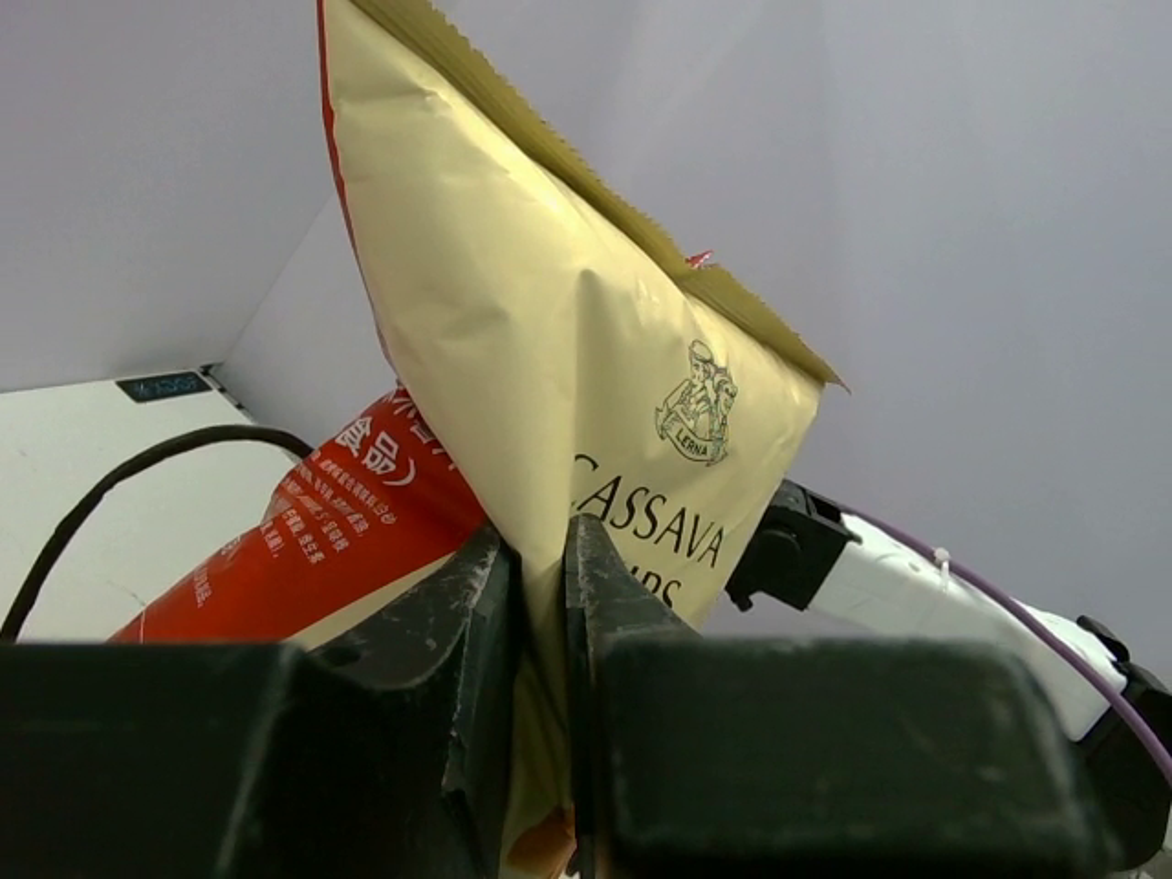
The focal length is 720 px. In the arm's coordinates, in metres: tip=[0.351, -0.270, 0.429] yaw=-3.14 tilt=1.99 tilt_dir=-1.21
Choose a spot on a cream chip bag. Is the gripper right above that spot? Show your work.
Cream chip bag: at (599, 376)
Where the gripper would land: (546, 527)
Error right in the picture: about -0.012 m (as if seen from straight overhead; perspective puts the point's pixel right of the landing spot)
Error up in the picture: about -0.007 m (as if seen from straight overhead; perspective puts the point's pixel above the landing spot)
Picture right, in the arm's axes = (cos(yaw), sin(yaw)) = (cos(-3.14), sin(-3.14)) = (-1.000, -0.002)
Picture up, in the arm's axes = (-sin(yaw), cos(yaw)) = (0.002, -1.000)
Move = error right * picture right + error up * picture up = -0.012 * (-1.000, -0.002) + (-0.007) * (0.002, -1.000) = (0.012, 0.007) m
Goal = tip + move = (0.351, -0.270) + (0.012, 0.007) = (0.363, -0.263) m
Length of the move = sqrt(0.012^2 + 0.007^2) = 0.014 m
Lined up (within 0.02 m)? 0.014 < 0.02, so yes
